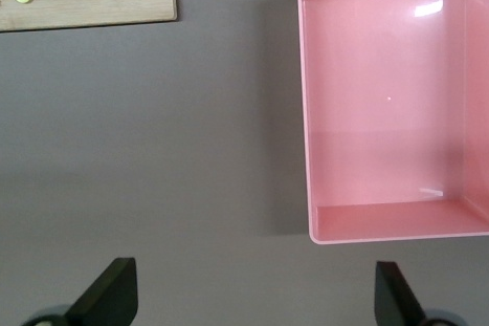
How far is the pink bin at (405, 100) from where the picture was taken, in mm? 560 mm.
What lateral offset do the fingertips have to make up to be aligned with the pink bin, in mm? Right 180 mm.
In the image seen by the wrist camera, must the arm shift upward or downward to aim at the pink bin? Up.
